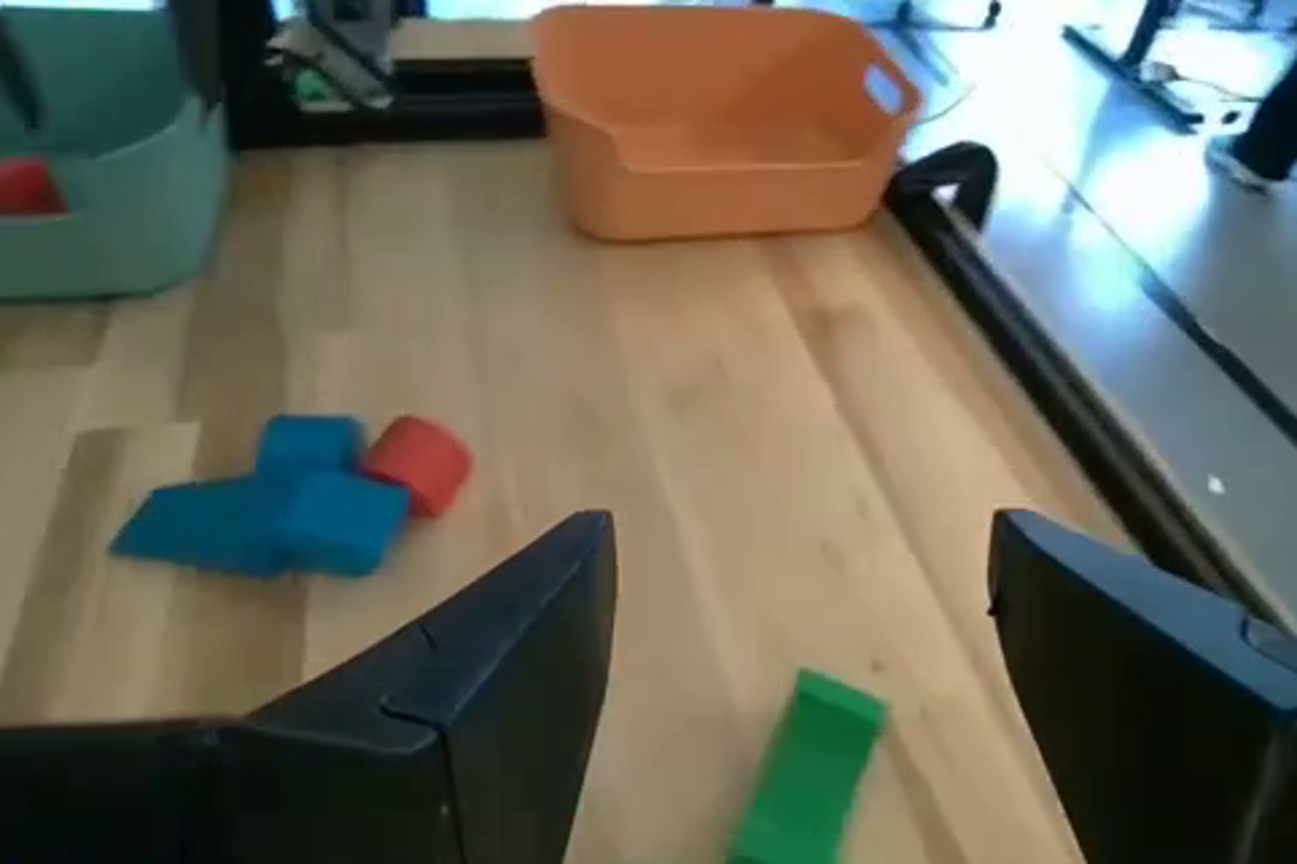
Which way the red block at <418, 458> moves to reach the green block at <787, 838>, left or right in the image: right.
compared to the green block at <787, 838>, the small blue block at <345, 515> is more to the left in this shot.
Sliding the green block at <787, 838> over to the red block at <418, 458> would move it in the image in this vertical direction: up.
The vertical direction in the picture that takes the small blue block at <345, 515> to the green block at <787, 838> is down.
